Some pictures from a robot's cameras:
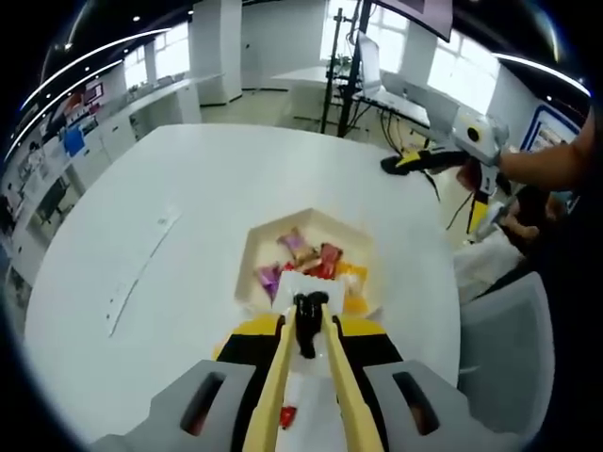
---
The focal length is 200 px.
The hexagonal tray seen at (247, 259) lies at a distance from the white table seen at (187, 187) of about 275mm.
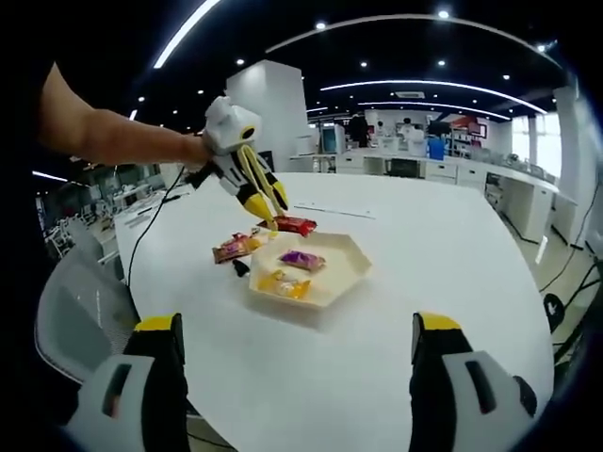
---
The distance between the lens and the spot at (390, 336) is 206mm.
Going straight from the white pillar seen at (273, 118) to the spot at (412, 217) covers 2935mm.
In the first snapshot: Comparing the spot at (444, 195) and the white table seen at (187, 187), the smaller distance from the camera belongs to the white table seen at (187, 187).
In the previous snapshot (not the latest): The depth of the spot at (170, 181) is 420mm.
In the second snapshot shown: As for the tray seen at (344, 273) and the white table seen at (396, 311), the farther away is the tray.
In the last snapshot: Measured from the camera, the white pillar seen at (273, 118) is 2787mm away.
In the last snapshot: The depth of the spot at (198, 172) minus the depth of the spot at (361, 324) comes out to 41mm.
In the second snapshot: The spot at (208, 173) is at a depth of 281mm.
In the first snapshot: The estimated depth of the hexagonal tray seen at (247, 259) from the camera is 278mm.
